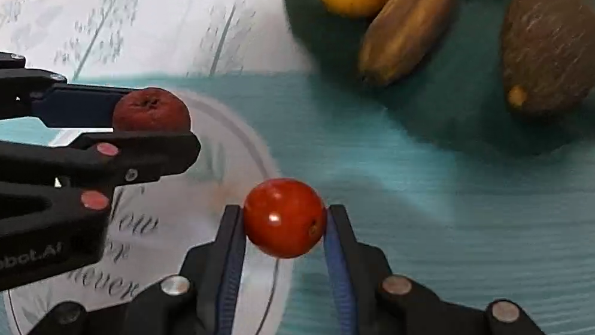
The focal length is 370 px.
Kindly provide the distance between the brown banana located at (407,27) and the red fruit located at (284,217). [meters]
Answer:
0.113
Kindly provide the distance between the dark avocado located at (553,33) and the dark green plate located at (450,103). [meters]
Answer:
0.065
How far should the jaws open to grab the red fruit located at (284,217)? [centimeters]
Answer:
2.6
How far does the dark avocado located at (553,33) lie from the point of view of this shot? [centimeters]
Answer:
12.6
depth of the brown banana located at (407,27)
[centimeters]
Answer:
16.8
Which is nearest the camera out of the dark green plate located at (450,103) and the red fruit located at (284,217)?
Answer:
red fruit
